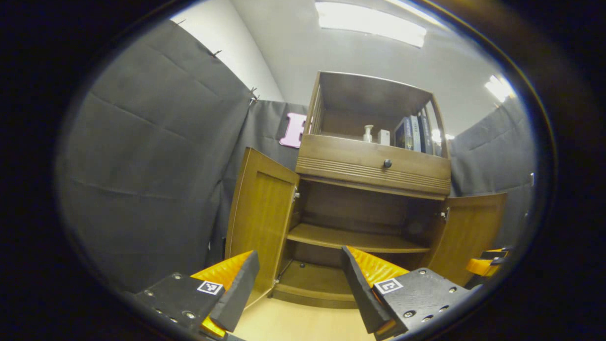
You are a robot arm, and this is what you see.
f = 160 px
Operator: Depth to the spot at pixel (x=347, y=63), please.
[1] 70 centimeters
[2] 142 centimeters
Robot: 2
Operator: Figure out whether the wooden shoe cabinet located at (x=348, y=159) or the small bottle located at (x=367, y=133) is nearer the camera.
[1] the small bottle
[2] the wooden shoe cabinet
Robot: 2
Operator: How far is the spot at pixel (x=216, y=244) from me, looking through this camera?
[1] 86 centimeters
[2] 40 centimeters
[3] 400 centimeters
[4] 186 centimeters
Robot: 1
Operator: In this image, which is closer: the spot at pixel (x=382, y=84) or the spot at pixel (x=340, y=240)?
[1] the spot at pixel (x=340, y=240)
[2] the spot at pixel (x=382, y=84)
Robot: 1
Operator: camera to the spot at pixel (x=374, y=103) distance pls
[1] 78 centimeters
[2] 166 centimeters
Robot: 1
Operator: Give me the range from the camera to the spot at pixel (x=379, y=147).
[1] 48 centimeters
[2] 87 centimeters
Robot: 1
Operator: Has the spot at pixel (x=305, y=134) got more than 100 centimeters of space between it and the camera?
[1] No
[2] Yes
Robot: 1
